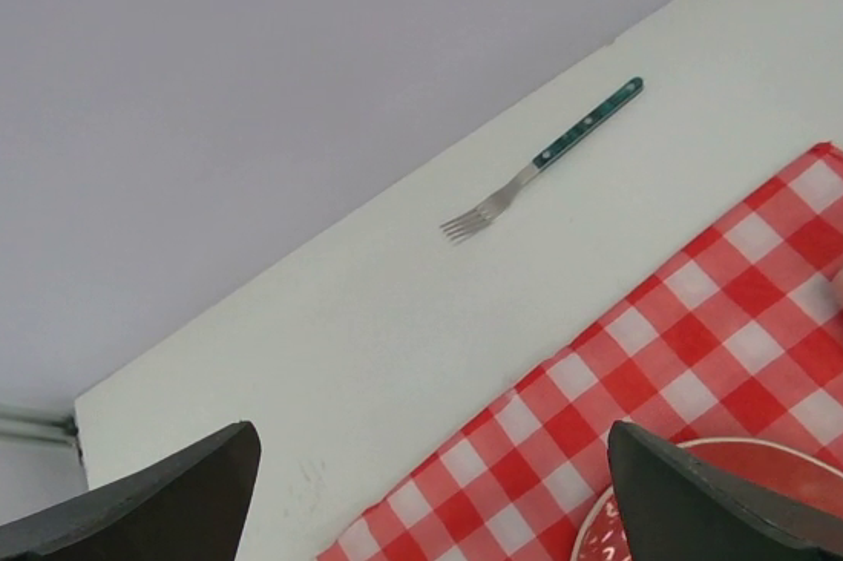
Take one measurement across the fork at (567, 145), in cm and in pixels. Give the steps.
Actual span ≈ 21.2 cm
Opposite edges: (447, 238), (641, 90)
Span in pixels = √((641 - 447)² + (238 - 90)²) = 244 px
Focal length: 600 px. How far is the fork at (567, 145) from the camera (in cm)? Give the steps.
Depth = focal length × actual span / span in pixels = 600 × 21.2 / 244 = 52.1 cm
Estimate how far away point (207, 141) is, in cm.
47.4
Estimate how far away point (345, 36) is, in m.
0.442
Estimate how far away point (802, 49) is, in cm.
48.0
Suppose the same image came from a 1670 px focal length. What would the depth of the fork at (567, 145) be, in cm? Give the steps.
Depth = focal length × actual span / span in pixels = 1670 × 21.2 / 244 = 145.1 cm
